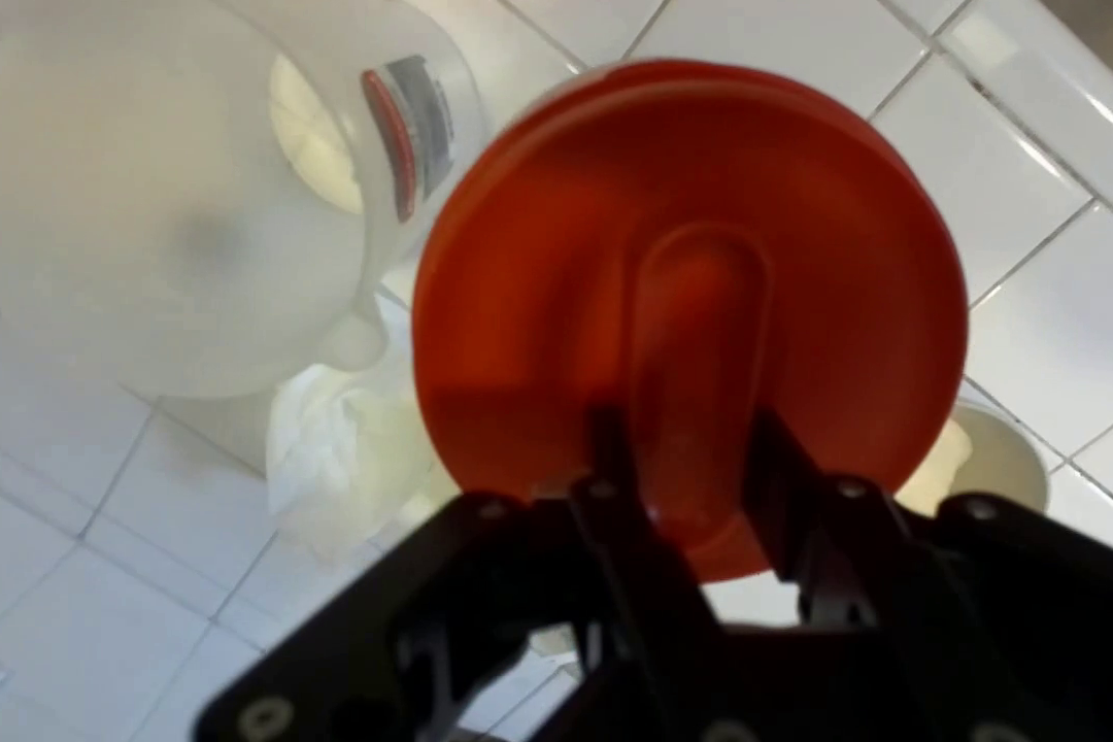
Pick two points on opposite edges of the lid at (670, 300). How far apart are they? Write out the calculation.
True size ≈ 11.6 cm
Edge pixels: (442, 213), (950, 408)
Apparent size = √((950 - 442)² + (408 - 213)²) = 544 px
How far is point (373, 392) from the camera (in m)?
0.436
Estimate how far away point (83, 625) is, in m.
0.591
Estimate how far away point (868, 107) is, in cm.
36.3
